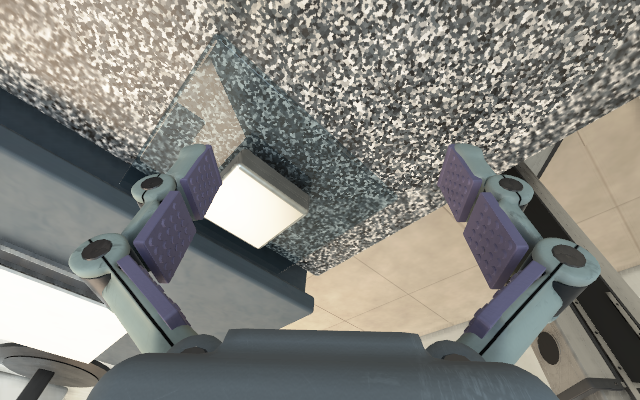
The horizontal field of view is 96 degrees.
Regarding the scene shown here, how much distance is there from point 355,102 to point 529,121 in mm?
233

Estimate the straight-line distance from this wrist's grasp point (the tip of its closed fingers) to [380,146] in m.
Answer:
0.303

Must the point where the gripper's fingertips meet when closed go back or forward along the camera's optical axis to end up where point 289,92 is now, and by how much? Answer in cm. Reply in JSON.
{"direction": "forward", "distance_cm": 23.9}

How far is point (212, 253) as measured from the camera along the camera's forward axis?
0.509 meters

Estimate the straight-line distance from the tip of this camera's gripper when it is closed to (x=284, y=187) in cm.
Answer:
29.1

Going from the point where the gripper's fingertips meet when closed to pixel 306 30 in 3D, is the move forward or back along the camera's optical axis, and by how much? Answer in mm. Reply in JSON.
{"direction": "forward", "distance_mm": 191}

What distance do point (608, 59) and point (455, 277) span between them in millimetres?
1754

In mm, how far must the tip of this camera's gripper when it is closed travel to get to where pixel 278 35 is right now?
266

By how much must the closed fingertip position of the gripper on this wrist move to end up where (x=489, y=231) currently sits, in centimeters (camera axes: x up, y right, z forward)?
(-2.8, 5.2, -4.2)

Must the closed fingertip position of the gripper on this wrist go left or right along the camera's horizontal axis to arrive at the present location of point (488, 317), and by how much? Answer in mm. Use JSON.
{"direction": "right", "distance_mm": 35}

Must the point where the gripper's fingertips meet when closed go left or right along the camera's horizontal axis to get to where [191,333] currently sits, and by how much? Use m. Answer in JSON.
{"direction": "left", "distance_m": 0.036}

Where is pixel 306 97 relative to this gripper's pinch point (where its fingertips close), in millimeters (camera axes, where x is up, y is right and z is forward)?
(117, -22, 242)

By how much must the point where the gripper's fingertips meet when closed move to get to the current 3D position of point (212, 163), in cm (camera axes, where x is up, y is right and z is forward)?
(0.0, -5.4, -0.4)

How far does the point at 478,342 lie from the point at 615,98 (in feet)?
1.540

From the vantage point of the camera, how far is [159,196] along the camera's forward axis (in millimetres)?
106

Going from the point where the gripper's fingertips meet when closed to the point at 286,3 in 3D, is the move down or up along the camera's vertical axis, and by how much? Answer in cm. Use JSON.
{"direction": "up", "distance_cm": 19.5}

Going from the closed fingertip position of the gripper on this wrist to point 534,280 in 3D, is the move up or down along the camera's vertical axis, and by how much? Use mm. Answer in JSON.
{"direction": "down", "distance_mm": 38}

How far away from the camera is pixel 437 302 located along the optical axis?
6.806 ft

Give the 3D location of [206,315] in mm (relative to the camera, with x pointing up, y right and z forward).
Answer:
(-252, -248, 636)

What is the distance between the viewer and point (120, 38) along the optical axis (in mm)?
345
